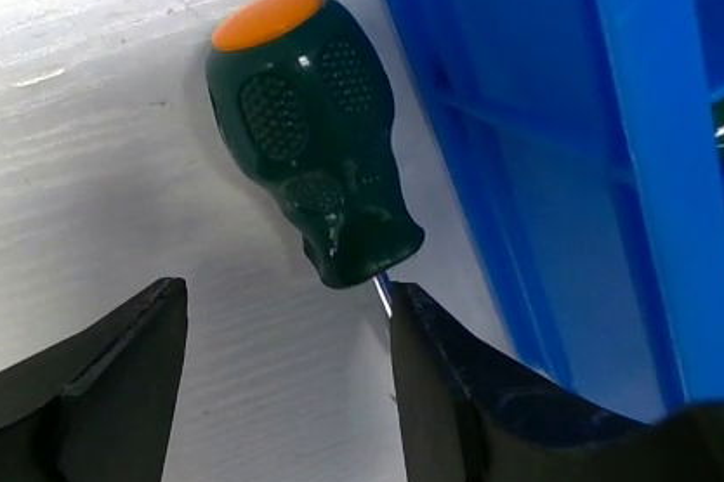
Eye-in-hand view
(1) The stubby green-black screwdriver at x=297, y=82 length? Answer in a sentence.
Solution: Along its longest axis, the stubby green-black screwdriver at x=297, y=82 measures 0.057m.
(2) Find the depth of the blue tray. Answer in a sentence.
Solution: The range from the camera to the blue tray is 0.111m.
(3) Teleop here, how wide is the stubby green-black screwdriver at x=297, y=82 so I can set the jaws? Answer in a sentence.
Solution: The stubby green-black screwdriver at x=297, y=82 has a width of 0.029m.
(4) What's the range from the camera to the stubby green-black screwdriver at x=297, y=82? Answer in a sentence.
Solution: The stubby green-black screwdriver at x=297, y=82 is at a depth of 0.123m.
